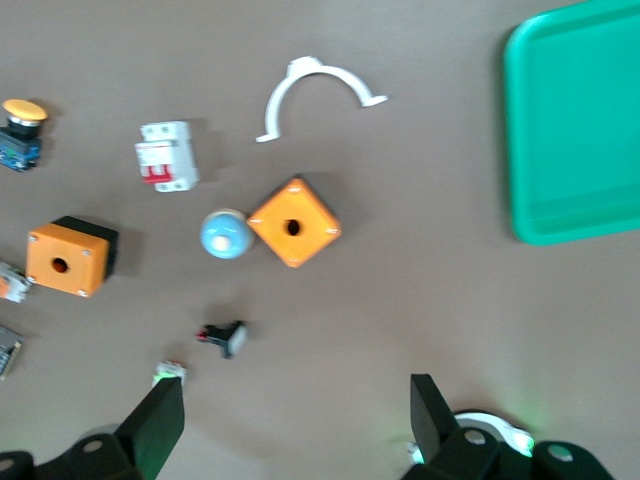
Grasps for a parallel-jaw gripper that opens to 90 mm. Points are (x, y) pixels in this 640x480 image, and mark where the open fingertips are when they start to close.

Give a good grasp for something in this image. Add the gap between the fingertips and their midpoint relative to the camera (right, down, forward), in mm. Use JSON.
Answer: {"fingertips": [[138, 168], [196, 148]], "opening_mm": 75, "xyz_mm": [-177, -95, 440]}

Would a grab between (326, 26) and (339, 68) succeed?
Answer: No

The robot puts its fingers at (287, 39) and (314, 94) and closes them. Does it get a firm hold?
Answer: Yes

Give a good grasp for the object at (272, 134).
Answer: [[299, 47], [311, 85]]

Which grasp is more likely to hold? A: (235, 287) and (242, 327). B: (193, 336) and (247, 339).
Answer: B

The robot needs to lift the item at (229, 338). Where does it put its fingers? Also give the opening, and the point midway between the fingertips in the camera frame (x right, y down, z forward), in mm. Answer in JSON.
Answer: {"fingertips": [[218, 348], [232, 319]], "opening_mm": 56, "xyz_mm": [-138, 132, 548]}

